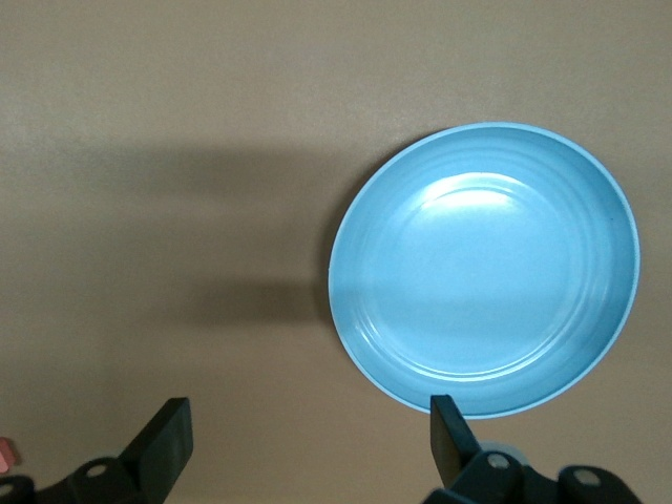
Operator: Depth of the surface at (76, 24) from the viewer? Use a full sentence.
Robot: The distance between the lens and the surface at (76, 24) is 9.6 inches.
Operator: I need to know which is nearer the camera, the surface at (167, 421) or the surface at (308, 295). Use a full sentence.
Robot: Looking at the surface at (167, 421) and the surface at (308, 295), the camera sits closer to the surface at (167, 421).
Operator: Does the surface at (553, 412) appear closer to the camera than the surface at (567, 137) in this picture?
Robot: no
Operator: Let me know the depth of the surface at (224, 348). Use a full sentence.
Robot: Seen from the camera, the surface at (224, 348) lies at a depth of 11.6 inches.
Operator: Depth reading at the surface at (421, 476)? Use a full sentence.
Robot: Along the camera's viewing axis, the surface at (421, 476) is 12.6 inches out.
